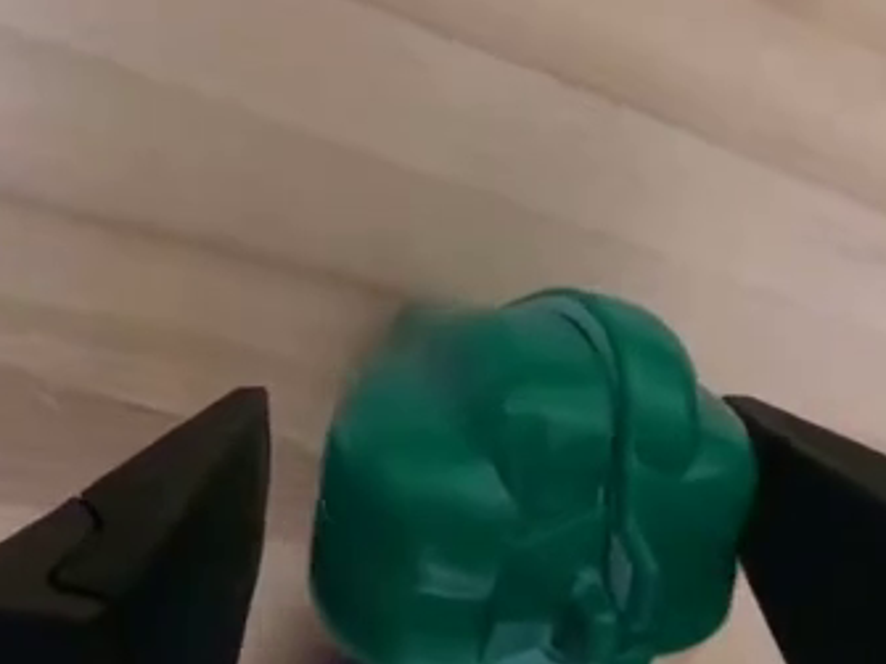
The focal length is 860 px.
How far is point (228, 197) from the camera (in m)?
0.12
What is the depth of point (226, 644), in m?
0.09
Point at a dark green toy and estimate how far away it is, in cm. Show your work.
Pixel: (543, 466)
Edges: (322, 470), (733, 559)
Span in pixels = sqrt((733 - 322)**2 + (559 - 470)**2) = 421 px
True span ~ 4.4 cm
Distance from the camera = focal length * true span / span in pixels = 860 * 4.4 / 421 = 9.0 cm
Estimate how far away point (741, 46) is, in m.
0.12
